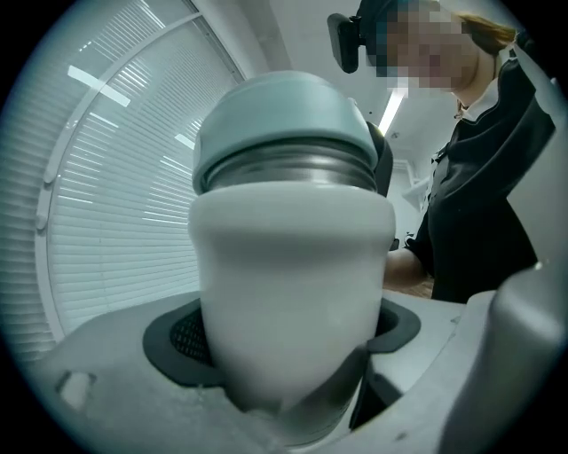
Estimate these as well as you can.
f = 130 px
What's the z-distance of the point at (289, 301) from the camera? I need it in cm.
6.1 centimeters, roughly.
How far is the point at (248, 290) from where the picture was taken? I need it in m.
Its depth is about 0.064 meters.
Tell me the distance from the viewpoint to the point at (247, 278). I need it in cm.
Close to 6.4 centimeters.
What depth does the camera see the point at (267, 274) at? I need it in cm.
6.2 centimeters, roughly.
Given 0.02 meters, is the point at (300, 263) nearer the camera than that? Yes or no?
no
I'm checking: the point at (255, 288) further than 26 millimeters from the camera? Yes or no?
yes
